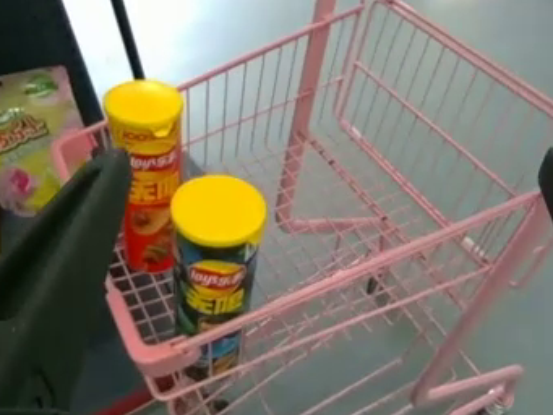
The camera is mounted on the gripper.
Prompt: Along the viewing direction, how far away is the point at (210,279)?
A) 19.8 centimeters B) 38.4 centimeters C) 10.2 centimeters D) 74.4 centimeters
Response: B) 38.4 centimeters

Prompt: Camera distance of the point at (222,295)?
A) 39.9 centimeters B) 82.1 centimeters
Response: A) 39.9 centimeters

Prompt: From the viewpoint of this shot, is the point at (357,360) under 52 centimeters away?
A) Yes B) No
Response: B) No

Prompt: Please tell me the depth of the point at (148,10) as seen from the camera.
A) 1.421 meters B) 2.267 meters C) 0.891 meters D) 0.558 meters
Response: B) 2.267 meters

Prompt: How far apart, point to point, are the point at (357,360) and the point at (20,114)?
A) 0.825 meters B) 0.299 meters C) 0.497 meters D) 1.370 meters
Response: A) 0.825 meters

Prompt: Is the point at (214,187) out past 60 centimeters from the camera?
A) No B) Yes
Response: A) No

